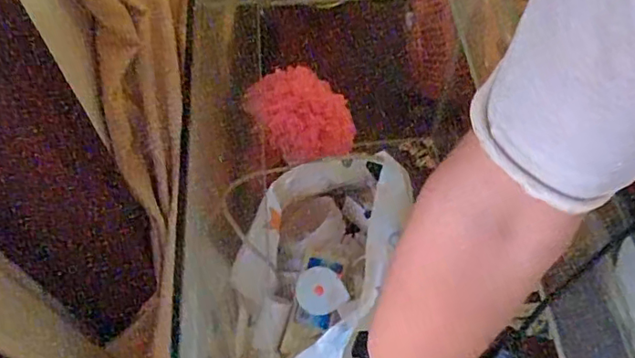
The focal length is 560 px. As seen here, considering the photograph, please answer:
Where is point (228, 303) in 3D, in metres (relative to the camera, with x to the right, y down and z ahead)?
(-0.098, 0.137, 0.612)

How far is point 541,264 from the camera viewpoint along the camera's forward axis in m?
0.316

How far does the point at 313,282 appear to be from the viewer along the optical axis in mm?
607

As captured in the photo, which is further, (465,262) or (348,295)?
(348,295)

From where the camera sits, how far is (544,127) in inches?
10.25

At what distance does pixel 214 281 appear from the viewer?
1.992 feet

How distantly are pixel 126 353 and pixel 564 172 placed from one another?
25.42 inches

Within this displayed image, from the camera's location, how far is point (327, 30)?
2.308 ft

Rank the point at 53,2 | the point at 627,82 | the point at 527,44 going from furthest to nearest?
the point at 53,2, the point at 527,44, the point at 627,82

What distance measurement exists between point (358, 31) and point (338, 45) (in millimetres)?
32

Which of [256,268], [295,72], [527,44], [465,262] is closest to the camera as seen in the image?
[527,44]

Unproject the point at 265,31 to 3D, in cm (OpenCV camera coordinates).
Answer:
(-6.1, -17.3, 65.6)

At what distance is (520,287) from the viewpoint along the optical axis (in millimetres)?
327

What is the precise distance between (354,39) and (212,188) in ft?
0.950

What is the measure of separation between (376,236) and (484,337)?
8.40 inches

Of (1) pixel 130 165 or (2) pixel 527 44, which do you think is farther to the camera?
(1) pixel 130 165

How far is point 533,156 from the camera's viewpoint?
269 millimetres

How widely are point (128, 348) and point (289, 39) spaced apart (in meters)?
0.452

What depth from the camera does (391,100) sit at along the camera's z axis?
848mm

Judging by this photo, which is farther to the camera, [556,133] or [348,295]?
[348,295]

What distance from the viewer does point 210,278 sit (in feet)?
1.988

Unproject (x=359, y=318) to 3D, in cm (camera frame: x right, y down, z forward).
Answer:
(3.9, 13.1, 52.5)

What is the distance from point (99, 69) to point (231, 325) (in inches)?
11.70
